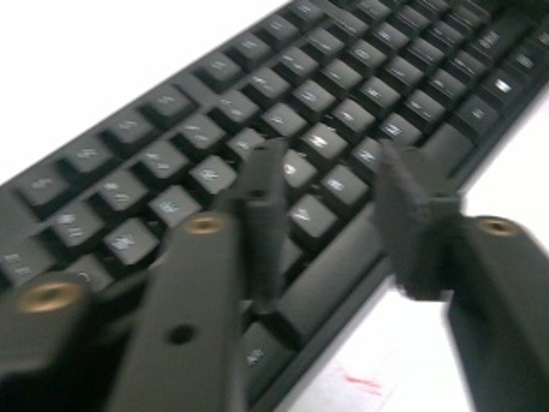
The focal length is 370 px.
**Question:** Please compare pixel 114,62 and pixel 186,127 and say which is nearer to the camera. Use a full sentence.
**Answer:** Between pixel 114,62 and pixel 186,127, the one closer to the camera is pixel 186,127.

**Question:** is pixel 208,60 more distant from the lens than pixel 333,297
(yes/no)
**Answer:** Yes.

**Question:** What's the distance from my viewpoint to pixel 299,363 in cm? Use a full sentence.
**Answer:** The depth of pixel 299,363 is 12.3 cm.

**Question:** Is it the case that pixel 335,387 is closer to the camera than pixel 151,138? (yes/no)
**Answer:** Yes.

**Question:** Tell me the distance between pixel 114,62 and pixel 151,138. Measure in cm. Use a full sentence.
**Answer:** The direct distance between pixel 114,62 and pixel 151,138 works out to 7.7 cm.

